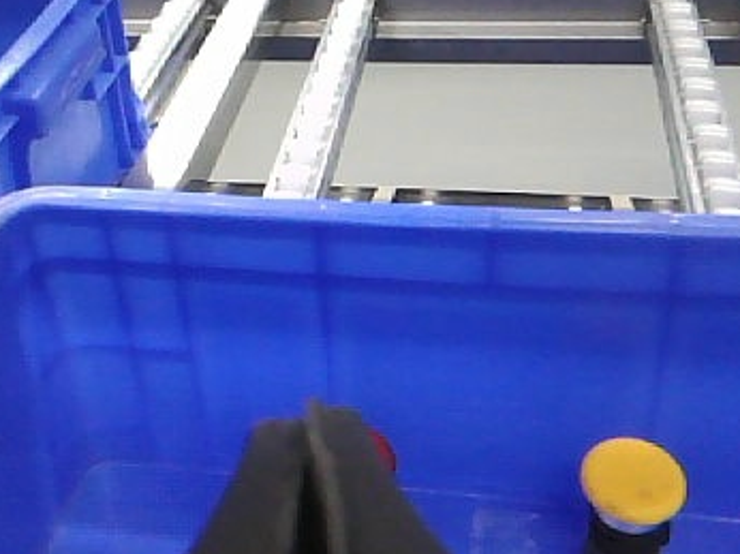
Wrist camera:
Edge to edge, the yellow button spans 3.8 cm.
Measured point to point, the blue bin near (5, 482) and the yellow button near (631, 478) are 25.8 cm apart.
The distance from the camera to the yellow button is 40.7 cm.
